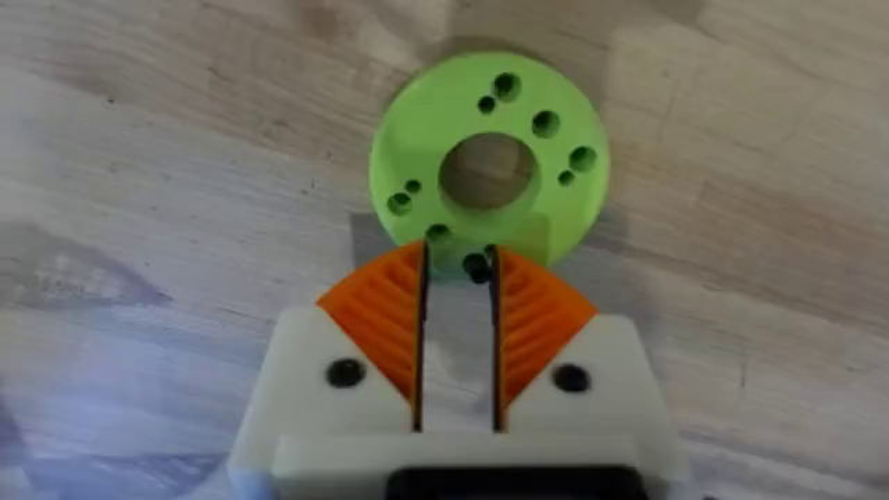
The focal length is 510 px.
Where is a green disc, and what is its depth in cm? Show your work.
Location: (492, 92)
Opposite edges: (370, 175), (608, 148)
Size in the image = √((608 - 370)² + (175 - 148)²) = 240 px
Actual size ≈ 9.1 cm
Distance from the camera = focal length · actual size / size in the image = 510 · 9.1 / 240 = 19.3 cm
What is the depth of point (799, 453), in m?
0.278
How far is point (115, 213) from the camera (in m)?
0.215
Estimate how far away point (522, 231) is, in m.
0.207
